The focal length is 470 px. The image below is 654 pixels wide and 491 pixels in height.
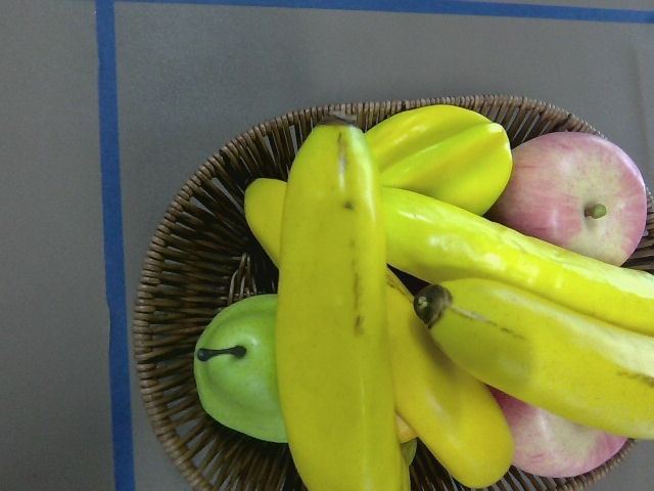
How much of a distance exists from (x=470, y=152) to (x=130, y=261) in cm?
18.8

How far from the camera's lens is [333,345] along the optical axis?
0.536ft

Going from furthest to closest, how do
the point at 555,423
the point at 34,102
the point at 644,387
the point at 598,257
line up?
the point at 34,102 → the point at 598,257 → the point at 555,423 → the point at 644,387

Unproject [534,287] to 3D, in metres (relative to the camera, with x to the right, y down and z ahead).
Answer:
(0.082, 0.017, 0.186)

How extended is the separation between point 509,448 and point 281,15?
0.265 metres

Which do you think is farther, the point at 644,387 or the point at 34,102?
the point at 34,102

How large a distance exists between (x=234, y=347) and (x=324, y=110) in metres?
0.134

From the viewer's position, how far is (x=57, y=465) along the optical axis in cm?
24.4

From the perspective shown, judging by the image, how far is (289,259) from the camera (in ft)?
0.562

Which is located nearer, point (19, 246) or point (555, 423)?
point (555, 423)

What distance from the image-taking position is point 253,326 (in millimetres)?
194

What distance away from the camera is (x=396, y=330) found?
0.189 meters

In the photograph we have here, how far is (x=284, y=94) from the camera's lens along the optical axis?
28.6 centimetres

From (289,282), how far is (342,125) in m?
0.060

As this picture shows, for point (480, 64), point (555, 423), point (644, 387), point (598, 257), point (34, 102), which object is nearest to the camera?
point (644, 387)

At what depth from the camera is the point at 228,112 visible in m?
0.278

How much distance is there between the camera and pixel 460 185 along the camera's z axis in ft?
0.731

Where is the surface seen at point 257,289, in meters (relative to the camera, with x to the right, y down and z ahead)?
(-0.039, 0.026, 0.264)

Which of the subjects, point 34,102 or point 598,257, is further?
point 34,102

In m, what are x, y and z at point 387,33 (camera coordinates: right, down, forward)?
(0.039, -0.136, 0.304)

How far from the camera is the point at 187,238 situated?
0.798 feet

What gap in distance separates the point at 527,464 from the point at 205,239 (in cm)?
19.1

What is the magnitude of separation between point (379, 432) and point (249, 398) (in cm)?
5.9
